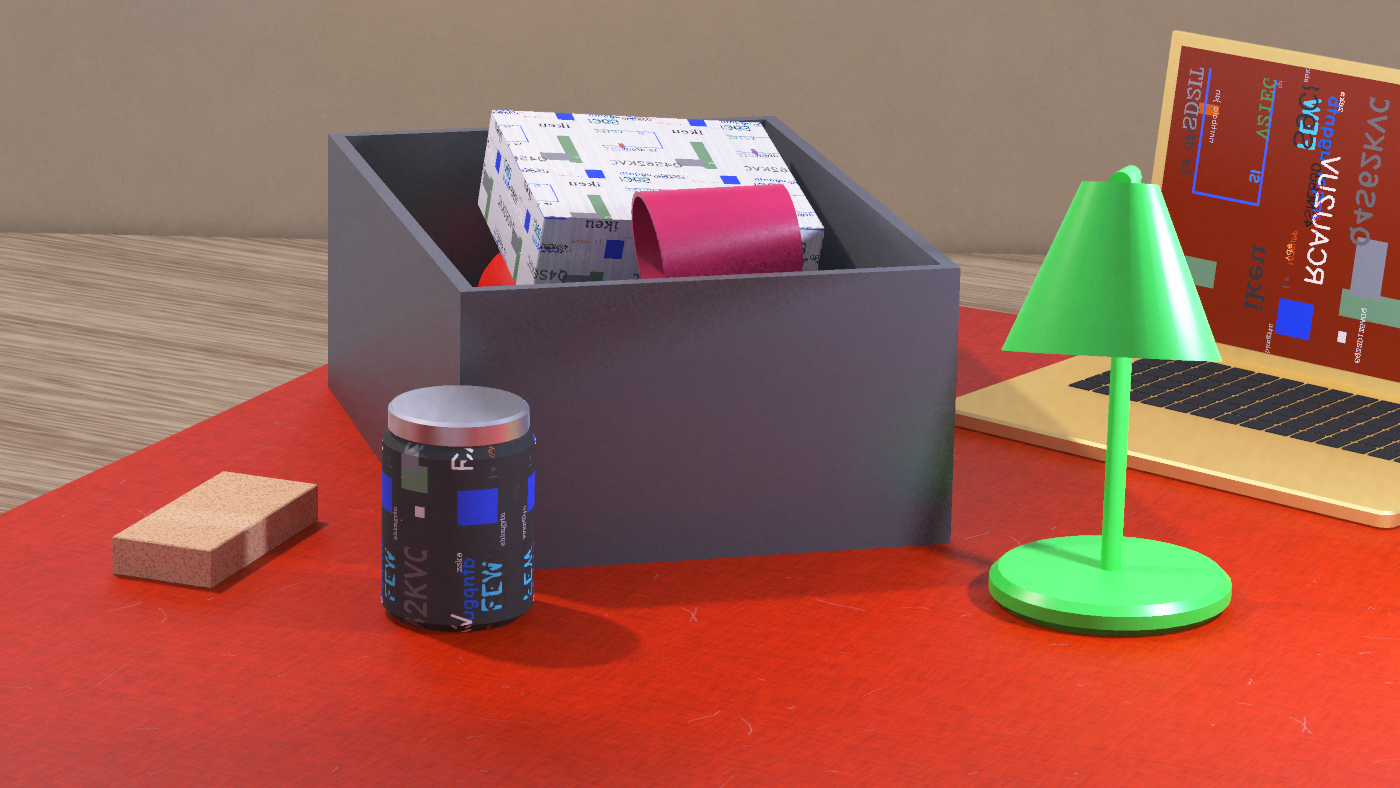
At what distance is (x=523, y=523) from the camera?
2795mm

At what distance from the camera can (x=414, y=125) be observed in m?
6.689

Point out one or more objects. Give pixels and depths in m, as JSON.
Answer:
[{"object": "jar", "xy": [457, 508], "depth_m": 2.770}, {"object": "cup", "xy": [716, 231], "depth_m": 2.959}]

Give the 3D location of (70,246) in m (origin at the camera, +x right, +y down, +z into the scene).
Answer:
(-0.843, -0.197, 6.669)

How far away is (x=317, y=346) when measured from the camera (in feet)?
20.409

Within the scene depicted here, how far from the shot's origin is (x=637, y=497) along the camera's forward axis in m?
2.910

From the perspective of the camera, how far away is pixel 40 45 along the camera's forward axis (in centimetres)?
666.1

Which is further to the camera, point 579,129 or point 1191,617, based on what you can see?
point 579,129

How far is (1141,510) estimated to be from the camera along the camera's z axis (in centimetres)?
304.2

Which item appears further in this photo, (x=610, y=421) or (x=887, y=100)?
(x=887, y=100)

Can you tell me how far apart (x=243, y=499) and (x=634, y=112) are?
3766 mm

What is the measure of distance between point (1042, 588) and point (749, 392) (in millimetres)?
214

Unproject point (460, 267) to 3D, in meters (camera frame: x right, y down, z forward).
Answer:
(-0.157, -0.083, 3.257)

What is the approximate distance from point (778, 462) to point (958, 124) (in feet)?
12.439

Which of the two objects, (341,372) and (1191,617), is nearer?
(1191,617)

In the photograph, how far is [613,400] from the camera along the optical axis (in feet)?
9.481

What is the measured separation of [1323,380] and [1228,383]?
0.065 meters

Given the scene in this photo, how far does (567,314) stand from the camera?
9.409ft
